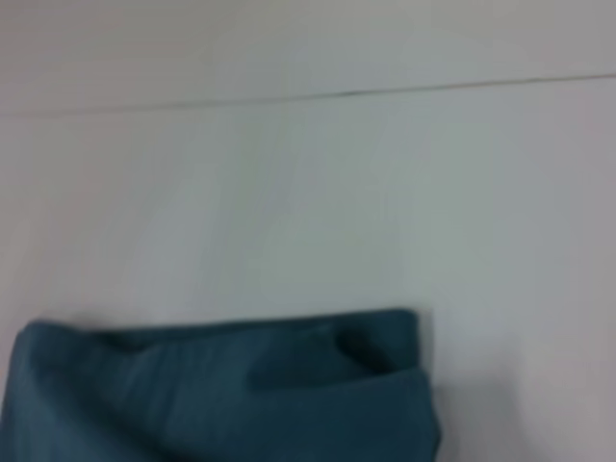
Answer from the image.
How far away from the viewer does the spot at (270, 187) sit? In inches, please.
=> 14.9 inches.
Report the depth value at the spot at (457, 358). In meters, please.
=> 0.285 meters.
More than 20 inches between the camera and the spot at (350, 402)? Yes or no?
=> No.
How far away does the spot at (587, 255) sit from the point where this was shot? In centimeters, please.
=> 28.7 centimeters.
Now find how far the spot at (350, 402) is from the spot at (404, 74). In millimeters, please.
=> 217 millimeters.
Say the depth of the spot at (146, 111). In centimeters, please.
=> 46.1 centimeters.
